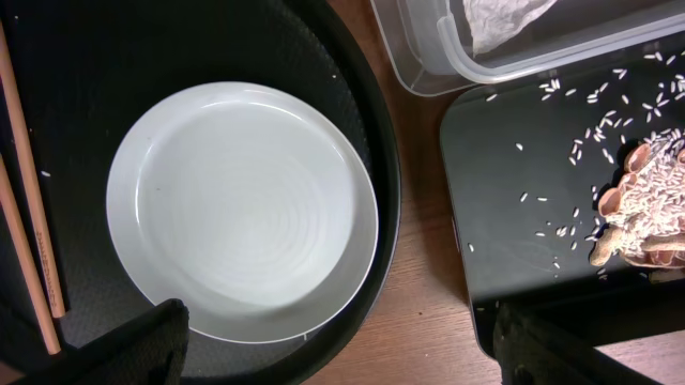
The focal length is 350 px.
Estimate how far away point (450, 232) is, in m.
0.259
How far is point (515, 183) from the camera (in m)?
0.246
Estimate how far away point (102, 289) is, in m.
0.275
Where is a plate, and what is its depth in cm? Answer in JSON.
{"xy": [243, 215], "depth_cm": 25.5}
